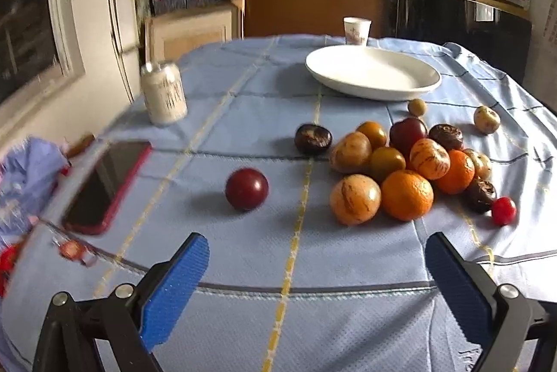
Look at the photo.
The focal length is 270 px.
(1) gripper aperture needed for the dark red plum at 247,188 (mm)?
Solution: approximately 40 millimeters
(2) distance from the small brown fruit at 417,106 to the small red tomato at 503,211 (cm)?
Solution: approximately 21.4 centimeters
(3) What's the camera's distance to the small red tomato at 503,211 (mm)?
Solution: approximately 203 millimeters
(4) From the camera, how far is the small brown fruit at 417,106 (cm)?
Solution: approximately 37.1 centimeters
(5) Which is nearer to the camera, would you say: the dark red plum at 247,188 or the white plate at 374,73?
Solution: the dark red plum
